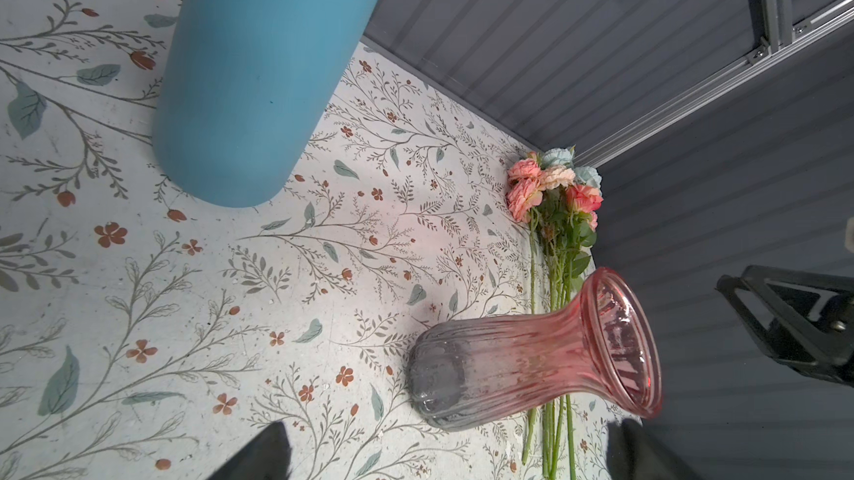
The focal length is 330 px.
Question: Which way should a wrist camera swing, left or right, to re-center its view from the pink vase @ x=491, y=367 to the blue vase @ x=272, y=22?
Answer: Left

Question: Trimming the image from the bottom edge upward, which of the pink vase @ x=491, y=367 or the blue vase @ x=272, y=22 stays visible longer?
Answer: The blue vase

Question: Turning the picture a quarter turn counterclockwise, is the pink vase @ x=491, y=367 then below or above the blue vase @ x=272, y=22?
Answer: Above

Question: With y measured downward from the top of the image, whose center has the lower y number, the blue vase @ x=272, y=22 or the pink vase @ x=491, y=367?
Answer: The blue vase

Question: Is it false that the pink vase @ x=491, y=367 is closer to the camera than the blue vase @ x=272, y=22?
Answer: Yes

